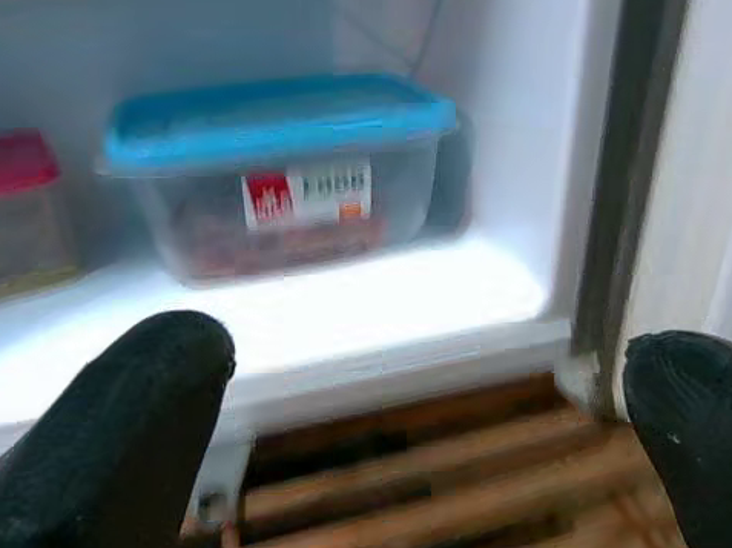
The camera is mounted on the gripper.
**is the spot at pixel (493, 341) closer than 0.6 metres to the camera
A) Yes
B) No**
A) Yes

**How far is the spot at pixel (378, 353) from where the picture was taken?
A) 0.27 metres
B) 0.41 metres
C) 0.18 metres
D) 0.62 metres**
A) 0.27 metres

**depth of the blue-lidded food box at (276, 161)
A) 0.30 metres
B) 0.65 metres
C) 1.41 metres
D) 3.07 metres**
A) 0.30 metres

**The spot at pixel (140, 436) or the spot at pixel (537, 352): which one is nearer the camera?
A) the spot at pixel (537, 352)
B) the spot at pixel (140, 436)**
B) the spot at pixel (140, 436)

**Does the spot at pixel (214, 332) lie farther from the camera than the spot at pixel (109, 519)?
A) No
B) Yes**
B) Yes

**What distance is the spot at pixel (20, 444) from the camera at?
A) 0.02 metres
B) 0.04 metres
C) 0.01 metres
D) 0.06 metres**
D) 0.06 metres

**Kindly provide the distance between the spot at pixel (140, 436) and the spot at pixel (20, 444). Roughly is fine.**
0.01 metres.

